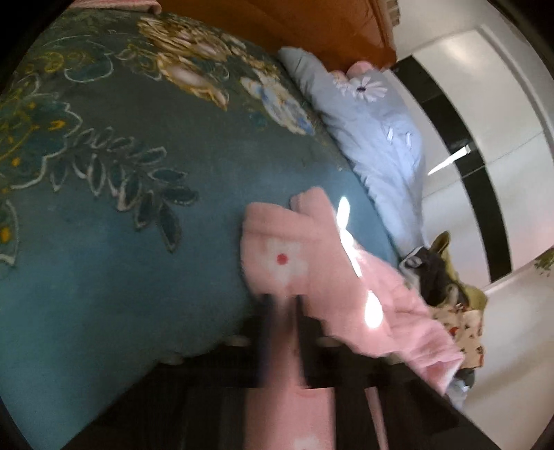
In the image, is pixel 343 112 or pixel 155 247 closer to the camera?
pixel 155 247

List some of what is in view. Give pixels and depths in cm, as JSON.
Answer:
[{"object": "bedspread", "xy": [104, 260], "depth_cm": 7.3}]

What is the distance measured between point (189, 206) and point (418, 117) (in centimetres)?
178.5

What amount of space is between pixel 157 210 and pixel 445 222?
1901 mm

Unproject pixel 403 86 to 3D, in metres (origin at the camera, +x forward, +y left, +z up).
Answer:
(1.102, -0.961, 1.216)

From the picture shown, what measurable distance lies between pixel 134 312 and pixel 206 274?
4.8cm

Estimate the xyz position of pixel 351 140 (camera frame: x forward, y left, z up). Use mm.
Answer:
(486, -186, 269)

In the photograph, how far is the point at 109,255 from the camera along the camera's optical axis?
7.5 centimetres

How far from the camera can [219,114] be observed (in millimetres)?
190

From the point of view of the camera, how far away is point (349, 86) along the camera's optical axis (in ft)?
2.342

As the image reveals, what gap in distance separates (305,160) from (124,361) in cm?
31.1

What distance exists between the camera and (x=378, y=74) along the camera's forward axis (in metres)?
0.704

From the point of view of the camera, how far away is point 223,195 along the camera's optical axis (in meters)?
0.150

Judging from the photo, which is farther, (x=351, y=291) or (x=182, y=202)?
(x=351, y=291)

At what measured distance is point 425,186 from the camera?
4.418 ft

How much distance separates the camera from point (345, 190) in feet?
1.238

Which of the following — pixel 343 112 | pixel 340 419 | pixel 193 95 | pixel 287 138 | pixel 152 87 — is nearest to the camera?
pixel 340 419

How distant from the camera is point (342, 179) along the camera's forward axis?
0.396 meters
